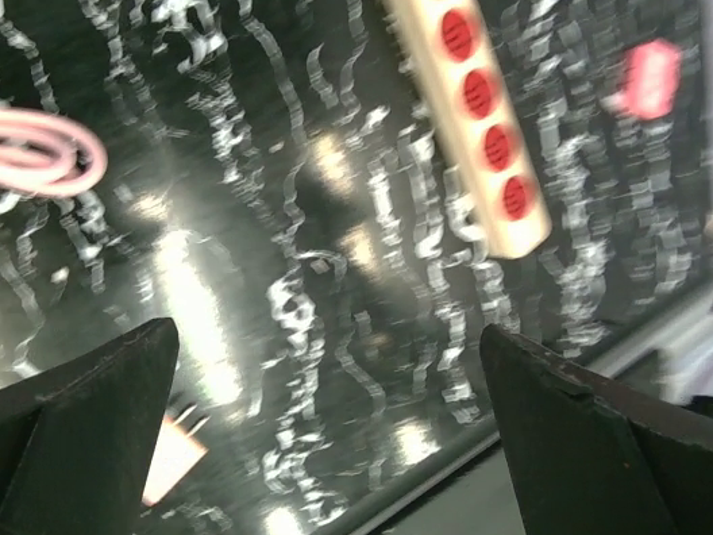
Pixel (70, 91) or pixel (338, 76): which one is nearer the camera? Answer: Pixel (70, 91), by the look of it.
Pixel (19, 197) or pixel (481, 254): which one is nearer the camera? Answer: Pixel (19, 197), by the look of it.
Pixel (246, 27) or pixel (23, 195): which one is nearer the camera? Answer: Pixel (23, 195), by the look of it.
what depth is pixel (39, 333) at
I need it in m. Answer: 0.292 m, roughly.
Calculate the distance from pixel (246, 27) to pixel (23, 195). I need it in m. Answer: Somewhere around 0.166 m.
